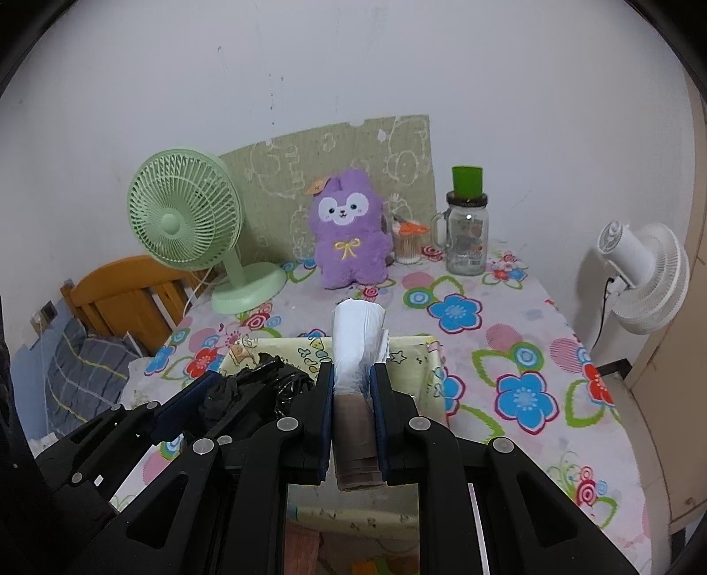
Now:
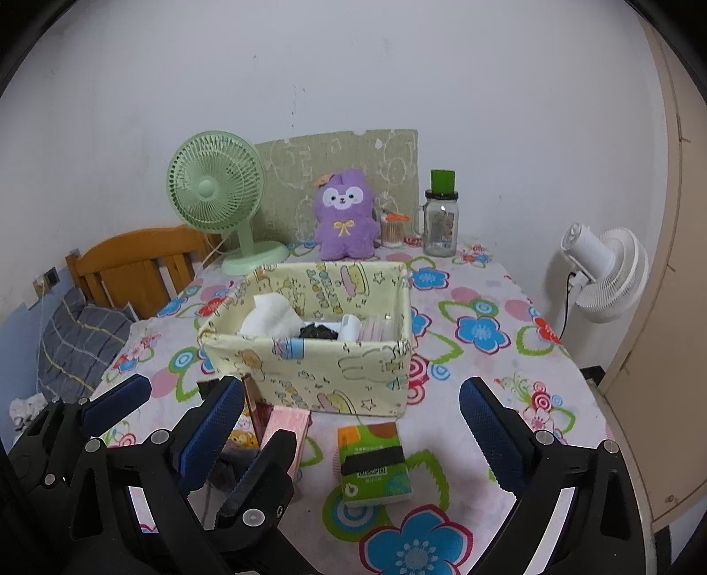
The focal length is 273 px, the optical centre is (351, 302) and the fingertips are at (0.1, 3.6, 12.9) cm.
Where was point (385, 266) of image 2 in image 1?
[407, 342]
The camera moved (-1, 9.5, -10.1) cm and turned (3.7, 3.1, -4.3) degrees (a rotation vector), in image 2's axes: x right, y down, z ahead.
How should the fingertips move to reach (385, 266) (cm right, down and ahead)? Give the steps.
In image 1: (407, 342)
Lens distortion: small
Corrected for the turn = (407, 342) rotated by (-3.7, -3.1, 4.3) degrees = (389, 363)
Parallax in y = 363 - 266 = 97 px
Pixels from centre = 363 - 302 = 61 px
Depth = (focal length × move down - pixels from centre × move ahead) / parallax = (273 × 9.5 - 61 × (-10.1)) / 97 = (2593.5 - (-616.1)) / 97 = 3209.6 / 97 = 33.1 cm
Right of the camera ≈ 4.2 cm
Down from the camera ≈ -4.5 cm
Offset = (right, down, depth) - fingertips = (4.2, -4.5, 33.1) - (0.1, 3.6, 12.9) = (4.1, -8.1, 20.2) cm
Between the fingers? no
